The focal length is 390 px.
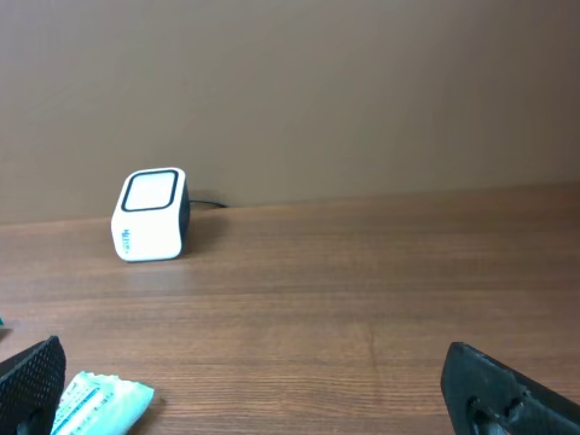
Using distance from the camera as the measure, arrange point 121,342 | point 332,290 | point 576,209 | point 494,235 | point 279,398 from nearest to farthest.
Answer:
point 279,398 < point 121,342 < point 332,290 < point 494,235 < point 576,209

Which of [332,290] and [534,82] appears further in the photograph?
[534,82]

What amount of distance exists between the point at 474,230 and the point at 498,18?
0.268 metres

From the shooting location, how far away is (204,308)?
40.7cm

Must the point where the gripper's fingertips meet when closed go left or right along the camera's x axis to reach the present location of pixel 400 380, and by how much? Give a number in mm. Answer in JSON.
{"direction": "right", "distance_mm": 94}

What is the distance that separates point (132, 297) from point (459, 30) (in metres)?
0.522

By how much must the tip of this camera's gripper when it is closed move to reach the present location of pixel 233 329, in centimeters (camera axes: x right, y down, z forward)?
(-4.6, 7.4, 28.1)

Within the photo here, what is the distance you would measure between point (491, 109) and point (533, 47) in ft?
0.279

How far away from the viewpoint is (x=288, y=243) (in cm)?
51.5

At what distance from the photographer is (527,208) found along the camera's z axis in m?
0.554

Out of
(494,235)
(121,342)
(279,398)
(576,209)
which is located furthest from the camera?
(576,209)

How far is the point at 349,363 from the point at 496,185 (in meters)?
0.422

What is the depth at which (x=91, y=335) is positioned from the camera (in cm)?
37.8

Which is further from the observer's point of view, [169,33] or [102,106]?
[102,106]

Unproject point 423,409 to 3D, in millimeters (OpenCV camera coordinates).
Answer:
(95, 138, 290)

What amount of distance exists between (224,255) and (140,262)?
111mm

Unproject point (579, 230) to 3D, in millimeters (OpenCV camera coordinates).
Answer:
(341, 15, 494)

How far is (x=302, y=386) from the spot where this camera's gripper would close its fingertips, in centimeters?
24.0

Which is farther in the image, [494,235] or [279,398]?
[494,235]

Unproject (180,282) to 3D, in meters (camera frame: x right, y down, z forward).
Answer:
(-0.129, 0.076, 0.451)

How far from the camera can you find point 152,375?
32.9 centimetres

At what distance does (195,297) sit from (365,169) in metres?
0.326

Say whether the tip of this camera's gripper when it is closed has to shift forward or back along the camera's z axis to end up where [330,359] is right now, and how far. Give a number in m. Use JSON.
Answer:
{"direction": "forward", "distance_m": 0.241}

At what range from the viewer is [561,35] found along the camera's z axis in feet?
1.718

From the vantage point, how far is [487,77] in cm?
54.6

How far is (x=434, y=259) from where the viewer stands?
461 mm

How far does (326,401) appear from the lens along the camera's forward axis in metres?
0.299
